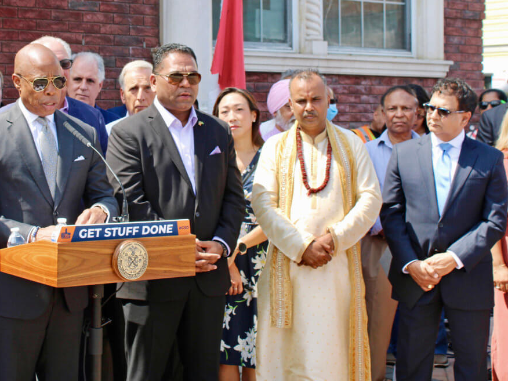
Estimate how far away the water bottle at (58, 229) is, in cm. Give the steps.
Opposite edges: (63, 217), (55, 242)
Physical span ≈ 10.0 cm
Span in pixels = √((63 − 55)² + (242 − 217)²) = 26 px
Focal length ≈ 680 px
Depth = focal length × physical span / span in pixels = 680 × 10.0 / 26 = 261.5 cm
